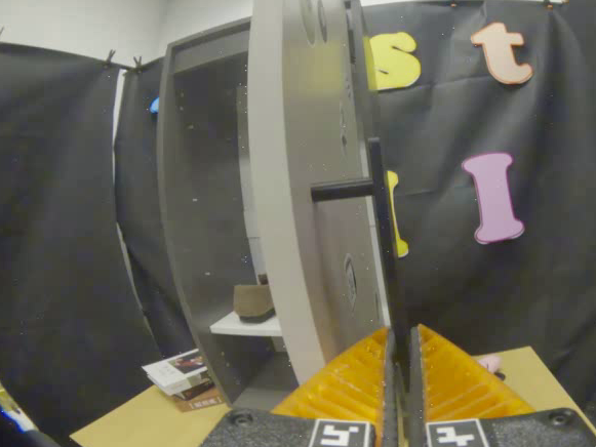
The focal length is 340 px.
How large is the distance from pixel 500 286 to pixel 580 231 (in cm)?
34.2

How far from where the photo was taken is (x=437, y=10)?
35.45 inches

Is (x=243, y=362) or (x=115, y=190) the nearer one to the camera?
(x=243, y=362)

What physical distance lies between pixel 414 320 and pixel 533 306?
0.402 metres

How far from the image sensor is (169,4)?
1436mm

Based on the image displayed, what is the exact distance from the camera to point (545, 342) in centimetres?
85.3

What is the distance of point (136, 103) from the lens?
1193mm

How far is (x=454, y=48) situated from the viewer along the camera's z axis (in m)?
0.892

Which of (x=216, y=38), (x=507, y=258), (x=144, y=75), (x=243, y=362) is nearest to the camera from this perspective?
(x=216, y=38)

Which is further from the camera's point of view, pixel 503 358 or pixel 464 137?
pixel 464 137

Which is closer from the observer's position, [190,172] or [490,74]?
[190,172]

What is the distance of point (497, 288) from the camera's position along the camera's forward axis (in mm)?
897

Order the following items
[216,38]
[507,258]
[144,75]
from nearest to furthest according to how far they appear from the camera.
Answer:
[216,38] < [507,258] < [144,75]

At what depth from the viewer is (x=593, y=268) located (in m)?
0.768

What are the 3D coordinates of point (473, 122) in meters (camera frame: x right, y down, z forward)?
(0.523, -0.363, 0.887)

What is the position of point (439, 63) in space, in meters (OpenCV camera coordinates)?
(0.429, -0.611, 0.913)

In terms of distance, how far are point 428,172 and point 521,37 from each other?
680 millimetres

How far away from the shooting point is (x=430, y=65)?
3.019 ft

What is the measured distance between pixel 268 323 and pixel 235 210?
1.056 ft

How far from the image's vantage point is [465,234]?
0.917 metres

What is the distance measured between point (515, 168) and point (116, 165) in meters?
1.464

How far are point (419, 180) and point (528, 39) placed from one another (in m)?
0.732

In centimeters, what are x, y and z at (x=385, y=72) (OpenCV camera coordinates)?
(25.2, -56.2, 95.8)
